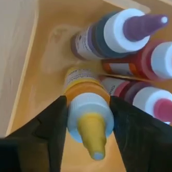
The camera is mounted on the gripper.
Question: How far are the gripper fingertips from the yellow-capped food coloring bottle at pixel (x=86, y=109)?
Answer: About 2.1cm.

